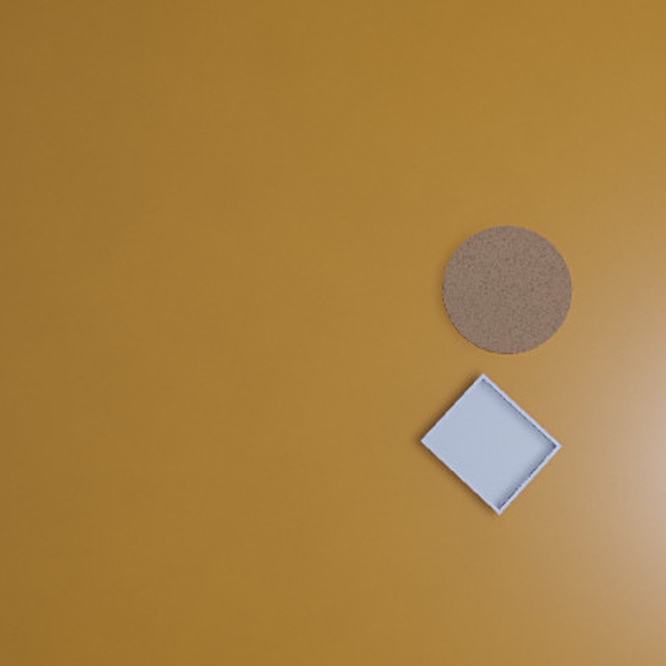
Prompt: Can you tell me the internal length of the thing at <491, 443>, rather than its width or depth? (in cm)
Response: 7.5

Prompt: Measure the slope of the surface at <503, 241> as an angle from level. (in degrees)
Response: 0

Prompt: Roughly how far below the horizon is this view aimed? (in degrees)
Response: 81

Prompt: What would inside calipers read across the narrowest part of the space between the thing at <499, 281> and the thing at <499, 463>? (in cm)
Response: 1.9

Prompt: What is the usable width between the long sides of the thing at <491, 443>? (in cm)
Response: 6.4

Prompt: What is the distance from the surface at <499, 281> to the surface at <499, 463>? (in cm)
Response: 14.0

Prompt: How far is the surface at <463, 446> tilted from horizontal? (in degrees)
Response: 0

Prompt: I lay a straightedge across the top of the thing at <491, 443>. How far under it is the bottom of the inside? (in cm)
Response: 0.8

